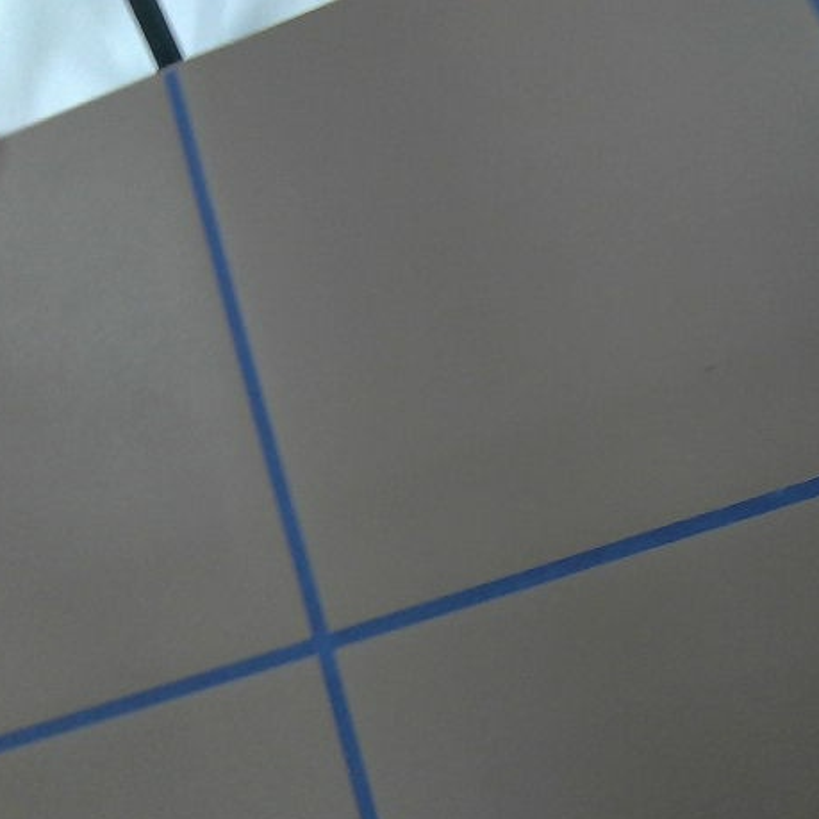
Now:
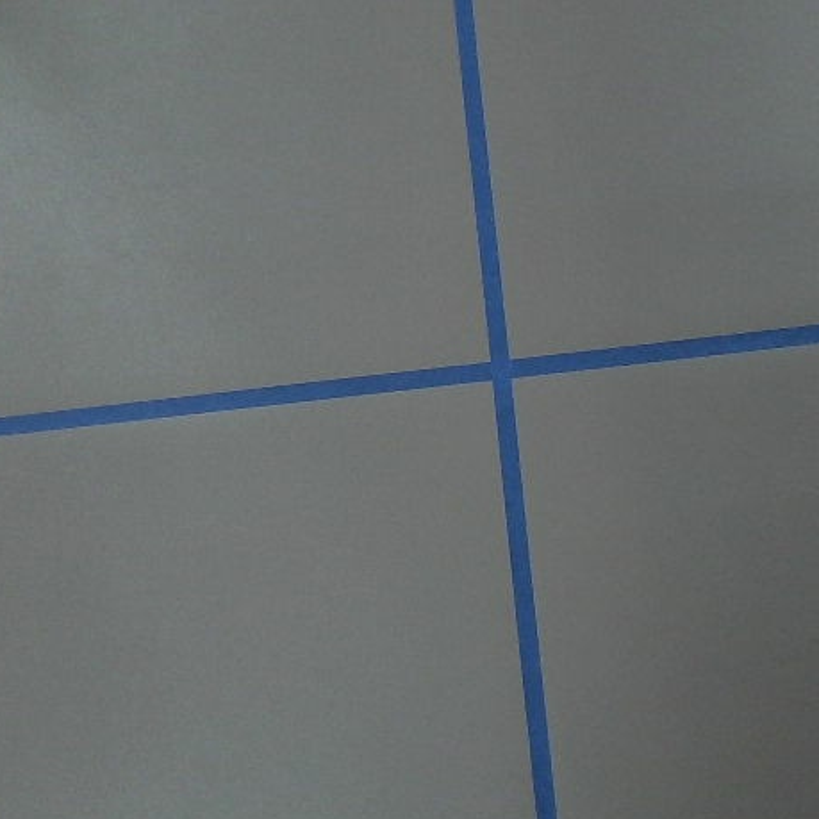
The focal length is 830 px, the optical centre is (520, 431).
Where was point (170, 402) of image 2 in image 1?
[48, 726]
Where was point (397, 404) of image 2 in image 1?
[238, 693]
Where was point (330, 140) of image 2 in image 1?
[150, 464]
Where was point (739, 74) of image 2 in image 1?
[484, 334]
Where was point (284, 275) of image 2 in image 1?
[128, 593]
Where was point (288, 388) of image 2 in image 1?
[144, 695]
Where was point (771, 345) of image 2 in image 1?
[556, 575]
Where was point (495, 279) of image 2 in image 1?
[305, 561]
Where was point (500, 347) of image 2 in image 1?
[319, 622]
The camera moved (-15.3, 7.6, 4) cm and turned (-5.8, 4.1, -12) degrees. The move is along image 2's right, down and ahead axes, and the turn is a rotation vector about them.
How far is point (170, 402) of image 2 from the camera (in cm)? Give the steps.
Match in image 1: (48, 726)
Lens distortion: small
Without the rotation = (48, 726) rotated by (5.8, -4.1, 12) degrees = (-65, 535)
Shift in x = -65 - 170 = -235 px
Pixels from centre = -65 - 520 = -585 px
Depth = (focal length * move right - pixels from centre * move ahead) / shift = (830 * (-15.3) - (-585) * 4) / (-235) = (-12699 - (-2340)) / (-235) = -10359 / (-235) = 44.1 cm
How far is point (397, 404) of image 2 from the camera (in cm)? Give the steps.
Match in image 1: (238, 693)
Lens distortion: small
Without the rotation = (238, 693) rotated by (5.8, -4.1, 12) degrees = (137, 540)
Shift in x = 137 - 397 = -260 px
Pixels from centre = 137 - 520 = -383 px
Depth = (focal length * move right - pixels from centre * move ahead) / shift = (830 * (-15.3) - (-383) * 4) / (-260) = (-12699 - (-1532)) / (-260) = -11167 / (-260) = 43.0 cm
